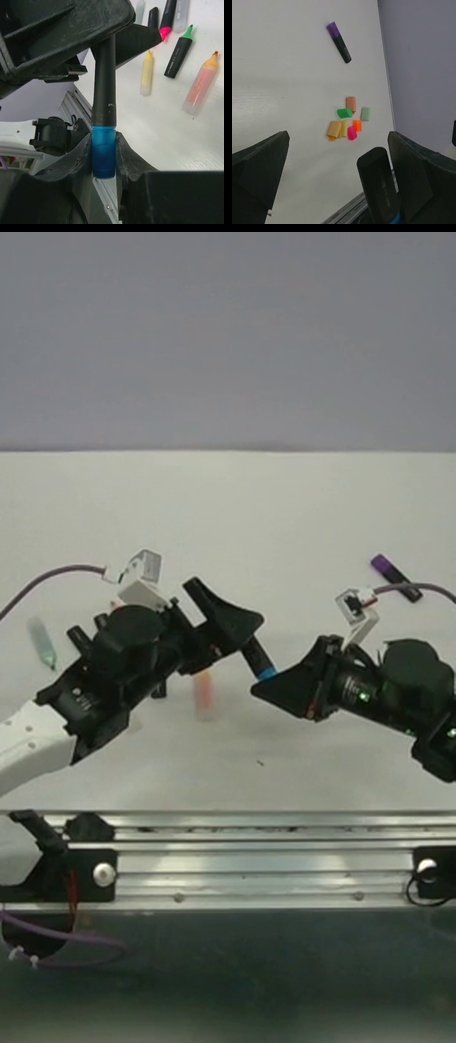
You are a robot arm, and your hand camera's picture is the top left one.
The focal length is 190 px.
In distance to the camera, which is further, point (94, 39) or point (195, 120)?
point (195, 120)

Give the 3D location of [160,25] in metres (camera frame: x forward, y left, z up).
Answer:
(0.384, -0.102, 0.182)

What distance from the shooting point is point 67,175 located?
6.7 centimetres

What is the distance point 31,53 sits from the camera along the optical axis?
125 mm

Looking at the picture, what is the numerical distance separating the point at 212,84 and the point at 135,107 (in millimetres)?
164

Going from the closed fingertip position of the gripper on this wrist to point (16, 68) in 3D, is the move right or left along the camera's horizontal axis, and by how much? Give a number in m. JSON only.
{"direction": "left", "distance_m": 0.053}

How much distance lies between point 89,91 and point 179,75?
0.326 meters

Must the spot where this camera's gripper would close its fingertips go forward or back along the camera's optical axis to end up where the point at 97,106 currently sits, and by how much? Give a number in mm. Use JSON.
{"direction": "back", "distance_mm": 32}

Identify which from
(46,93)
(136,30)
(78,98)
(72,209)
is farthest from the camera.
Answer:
(46,93)

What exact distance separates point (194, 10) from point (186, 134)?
0.231 metres

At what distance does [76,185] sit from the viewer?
0.213 ft

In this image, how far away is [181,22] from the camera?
1.146 ft

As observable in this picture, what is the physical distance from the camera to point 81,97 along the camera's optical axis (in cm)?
65.0

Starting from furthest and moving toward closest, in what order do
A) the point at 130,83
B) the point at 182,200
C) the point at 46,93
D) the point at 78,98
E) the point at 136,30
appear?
the point at 46,93, the point at 78,98, the point at 130,83, the point at 136,30, the point at 182,200

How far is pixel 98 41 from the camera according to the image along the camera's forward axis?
110 millimetres

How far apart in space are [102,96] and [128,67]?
0.360m

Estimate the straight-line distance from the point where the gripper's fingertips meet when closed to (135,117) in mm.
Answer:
255

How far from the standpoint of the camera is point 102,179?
0.117m

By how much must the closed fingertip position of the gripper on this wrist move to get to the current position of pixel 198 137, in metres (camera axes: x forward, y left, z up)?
(0.129, -0.137, -0.019)

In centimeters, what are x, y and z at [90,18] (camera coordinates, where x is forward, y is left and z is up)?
(10.7, 1.3, 5.4)

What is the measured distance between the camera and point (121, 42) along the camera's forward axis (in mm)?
193

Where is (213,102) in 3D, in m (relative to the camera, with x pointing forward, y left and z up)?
(0.273, -0.151, 0.015)

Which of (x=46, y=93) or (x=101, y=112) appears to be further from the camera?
(x=46, y=93)

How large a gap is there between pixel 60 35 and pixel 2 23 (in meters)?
0.038

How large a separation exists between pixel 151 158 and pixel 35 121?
0.272 m

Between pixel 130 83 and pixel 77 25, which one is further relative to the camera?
pixel 130 83

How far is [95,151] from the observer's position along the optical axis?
0.381ft
